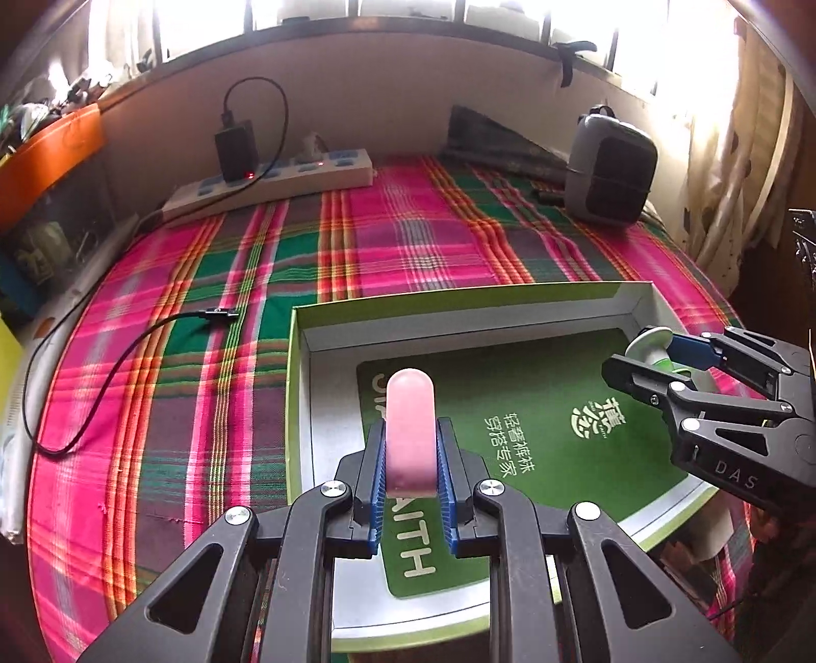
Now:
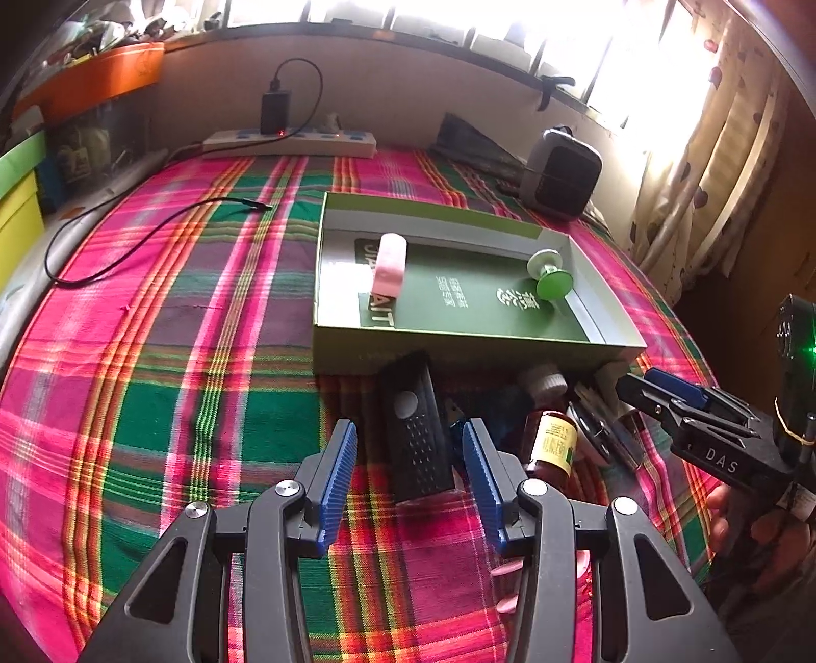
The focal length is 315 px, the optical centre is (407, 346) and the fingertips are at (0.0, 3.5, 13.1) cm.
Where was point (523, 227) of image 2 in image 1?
[595, 287]
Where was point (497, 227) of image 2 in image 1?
[562, 297]
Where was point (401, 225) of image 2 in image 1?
[420, 326]
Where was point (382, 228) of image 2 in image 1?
[395, 337]
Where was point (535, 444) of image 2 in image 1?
out of view
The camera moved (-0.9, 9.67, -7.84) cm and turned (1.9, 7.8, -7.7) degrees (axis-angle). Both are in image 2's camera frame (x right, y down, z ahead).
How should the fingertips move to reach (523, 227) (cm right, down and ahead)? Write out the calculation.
Match in image 1: (595, 287)
Lens distortion: too large to triangulate
Depth by eye ~ 26.8 cm
Right of the camera ~ 10.9 cm
Down from the camera ~ -11.3 cm
Offset = (right, down, depth) - fingertips = (10.9, -11.3, 26.8) - (0.0, 3.5, 13.1) = (10.9, -14.8, 13.7) cm
Is that point where the fingertips would close? no
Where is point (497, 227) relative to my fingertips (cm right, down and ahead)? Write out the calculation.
Match in image 1: (562, 297)
Lens distortion: too large to triangulate
Depth by eye ~ 26.5 cm
Right of the camera ~ 8.3 cm
Down from the camera ~ -10.9 cm
Offset = (right, down, depth) - fingertips = (8.3, -10.9, 26.5) - (0.0, 3.5, 13.1) = (8.3, -14.4, 13.4) cm
Is that point where the fingertips would close? no
